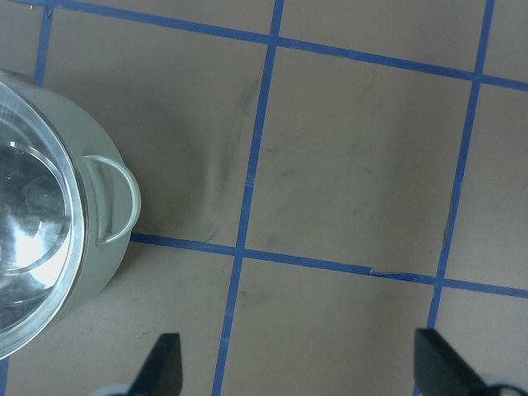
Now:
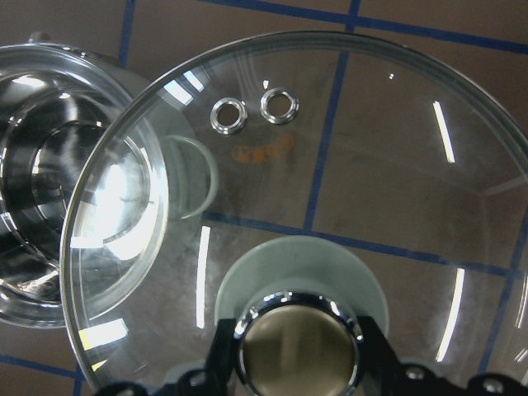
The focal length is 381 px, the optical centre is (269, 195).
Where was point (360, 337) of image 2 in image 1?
moved
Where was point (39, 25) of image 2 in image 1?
out of view
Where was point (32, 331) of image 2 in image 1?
out of view
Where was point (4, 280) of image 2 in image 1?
out of view
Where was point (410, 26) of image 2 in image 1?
[328, 47]
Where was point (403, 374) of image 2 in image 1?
on the gripper
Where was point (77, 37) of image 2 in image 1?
out of view
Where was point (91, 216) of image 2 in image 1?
out of view
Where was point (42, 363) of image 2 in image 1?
out of view
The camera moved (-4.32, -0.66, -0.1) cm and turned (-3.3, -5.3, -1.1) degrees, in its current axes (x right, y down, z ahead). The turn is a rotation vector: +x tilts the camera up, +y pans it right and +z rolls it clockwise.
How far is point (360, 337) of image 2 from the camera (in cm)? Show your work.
Match in image 1: it moved, so can't triangulate
Depth by eye ≈ 13.3 cm
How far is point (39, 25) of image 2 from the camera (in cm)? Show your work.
Match in image 1: out of view, so can't triangulate
Depth by eye ≈ 43.8 cm
